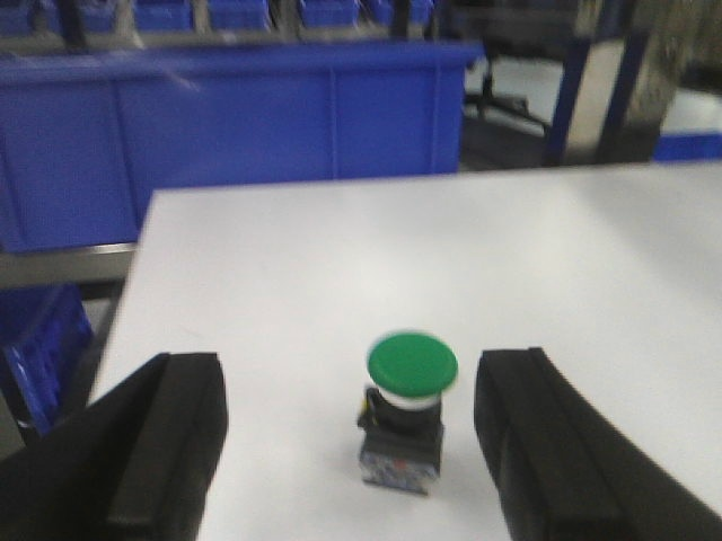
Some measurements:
What's the green button's width?
(1) 0.036 m
(2) 0.065 m
(3) 0.011 m
(4) 0.020 m
1
How far are the green button and the white table from each other?
(1) 0.475 m
(2) 0.323 m
(3) 0.220 m
3
Tell me which of the white table and the green button is more distant from the lens.
(1) the white table
(2) the green button
1
